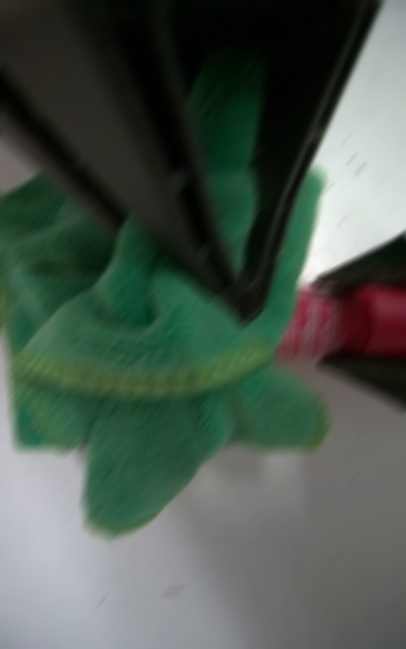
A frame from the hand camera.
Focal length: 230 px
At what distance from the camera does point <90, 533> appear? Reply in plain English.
Around 107 millimeters.
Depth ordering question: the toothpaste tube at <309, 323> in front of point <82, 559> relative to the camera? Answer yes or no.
Yes.
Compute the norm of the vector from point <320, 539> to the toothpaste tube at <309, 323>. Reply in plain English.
93 millimeters or so.
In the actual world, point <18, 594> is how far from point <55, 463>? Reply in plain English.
Roughly 62 millimeters in a straight line.
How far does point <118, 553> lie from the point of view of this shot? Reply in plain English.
The camera is 104 millimeters from point <118, 553>.
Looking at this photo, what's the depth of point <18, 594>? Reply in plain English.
108 millimeters.
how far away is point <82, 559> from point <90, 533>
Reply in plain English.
It's about 12 millimeters.
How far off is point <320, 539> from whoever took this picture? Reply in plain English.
96 millimeters, roughly.
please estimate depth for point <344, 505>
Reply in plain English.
96 millimeters from the camera.
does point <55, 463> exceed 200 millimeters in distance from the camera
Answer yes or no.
No.
